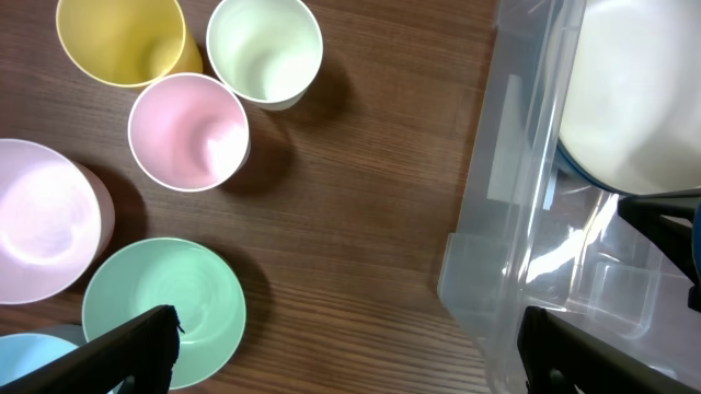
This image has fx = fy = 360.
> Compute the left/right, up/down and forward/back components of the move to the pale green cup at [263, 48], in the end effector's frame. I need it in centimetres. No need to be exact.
8 cm left / 5 cm up / 26 cm forward.
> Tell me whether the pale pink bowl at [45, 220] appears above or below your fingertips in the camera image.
Above.
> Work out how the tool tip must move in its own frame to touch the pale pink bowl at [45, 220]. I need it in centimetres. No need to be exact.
26 cm left / 7 cm down / 18 cm forward.
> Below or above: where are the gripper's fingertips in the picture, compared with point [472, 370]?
Above.
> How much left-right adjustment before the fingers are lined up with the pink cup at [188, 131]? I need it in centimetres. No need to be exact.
14 cm left.
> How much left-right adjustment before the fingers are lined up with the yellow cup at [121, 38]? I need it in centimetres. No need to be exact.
18 cm left.
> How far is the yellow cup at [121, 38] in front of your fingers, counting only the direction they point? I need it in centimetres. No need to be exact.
22 cm.
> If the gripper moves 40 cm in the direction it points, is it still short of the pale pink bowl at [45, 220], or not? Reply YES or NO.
NO.
